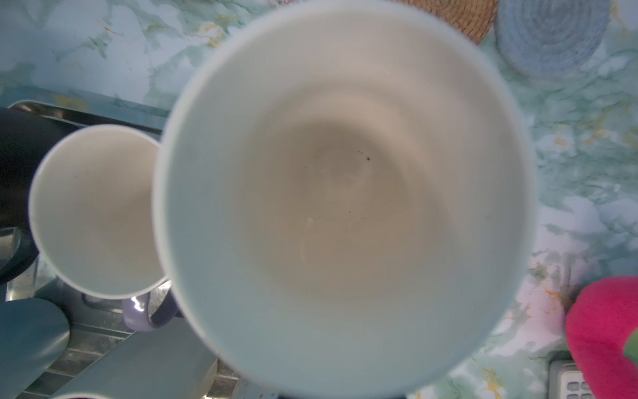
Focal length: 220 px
Q1. How far does point 593,212 lie from the point of view of this shot?
A1. The depth of point 593,212 is 221 mm.

Q2. I'm wondering how far point 591,331 is from point 573,338.
A2. Measured in 3D, the distance from point 573,338 to point 591,331 is 18 mm.

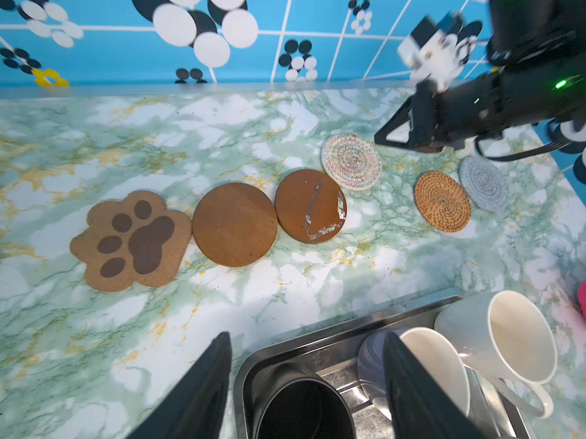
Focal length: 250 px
Q3. How far does point 174,130 lie from the point of view of this shot?
A3. The depth of point 174,130 is 375 mm.

Q4. I'm wondering how far point 295,108 is from point 447,243.
A4. Measured in 3D, the distance from point 447,243 to point 295,108 is 335 mm.

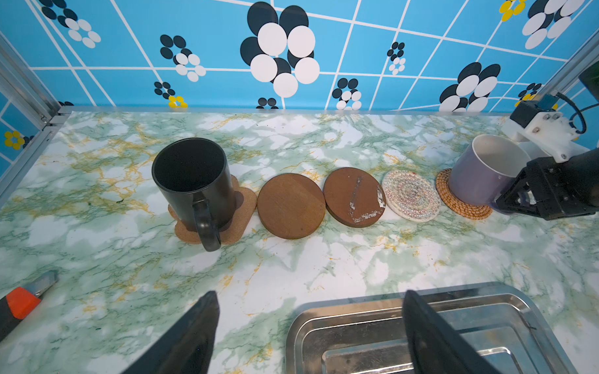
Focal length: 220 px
Q5. How far does point 515,211 lie from the point of view of this shot?
A5. The depth of point 515,211 is 304 mm.

Q6. I'm wondering how far point 107,145 is from point 338,91.
A6. Measured in 3D, the distance from point 338,91 to point 107,145 is 472 mm.

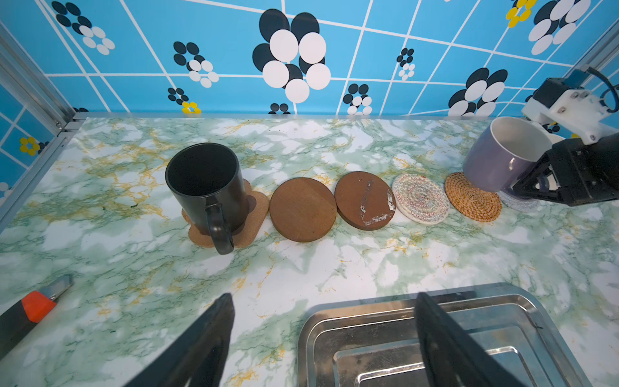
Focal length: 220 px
Q7. How far does point 457,56 lie from the point of view of this shot?
A7. The depth of point 457,56 is 503 mm.

Q8. I'm wondering how far point 457,56 is from point 577,32.
A8. Measured in 3D, the distance from point 577,32 to point 457,56 is 290 mm.

